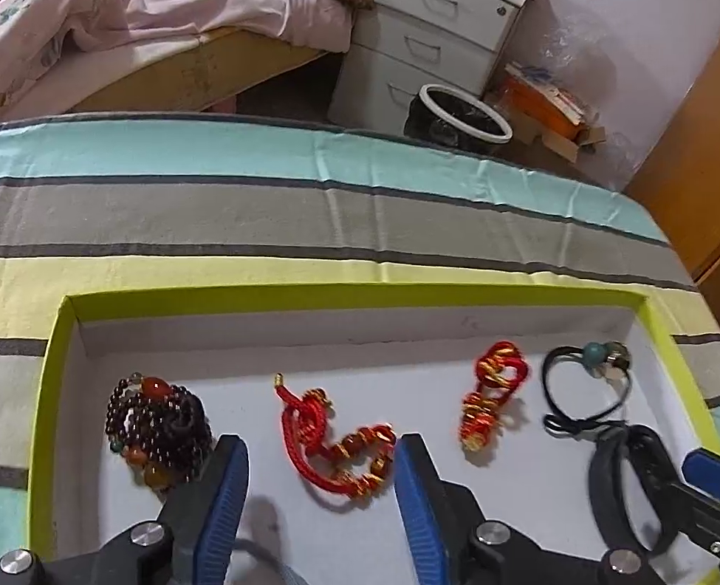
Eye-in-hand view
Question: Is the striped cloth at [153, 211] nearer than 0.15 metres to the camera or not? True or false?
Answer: false

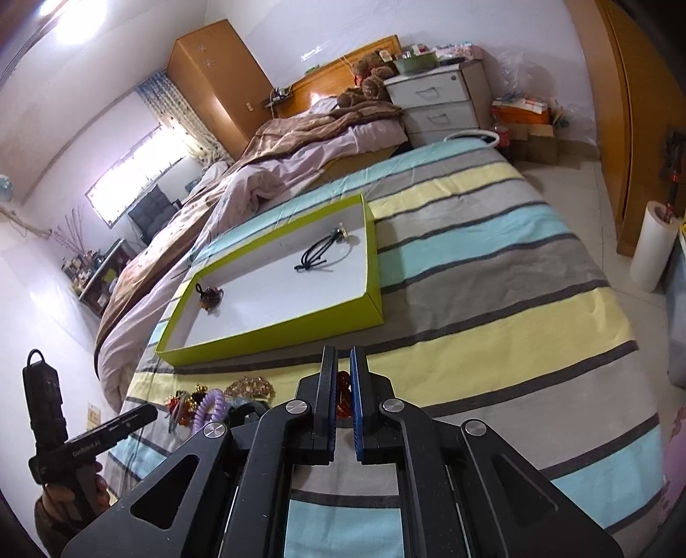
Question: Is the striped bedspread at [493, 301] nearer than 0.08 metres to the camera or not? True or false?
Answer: false

